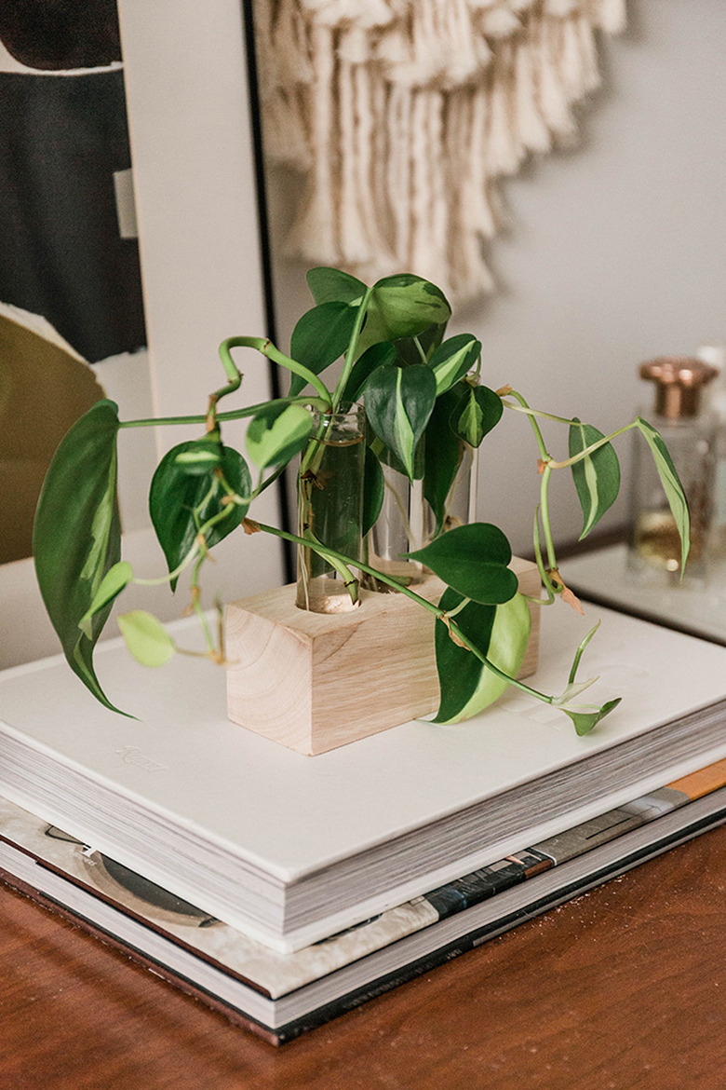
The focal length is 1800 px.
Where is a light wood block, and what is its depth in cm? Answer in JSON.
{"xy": [340, 664], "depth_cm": 89.9}
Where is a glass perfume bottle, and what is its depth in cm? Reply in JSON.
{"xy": [688, 466], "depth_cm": 123.8}
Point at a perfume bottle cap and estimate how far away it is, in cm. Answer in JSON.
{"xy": [677, 384], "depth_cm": 121.5}
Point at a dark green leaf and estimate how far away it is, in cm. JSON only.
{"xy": [78, 536], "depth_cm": 83.2}
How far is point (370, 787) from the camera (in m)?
0.868
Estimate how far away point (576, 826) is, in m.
0.910
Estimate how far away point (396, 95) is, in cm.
112.4
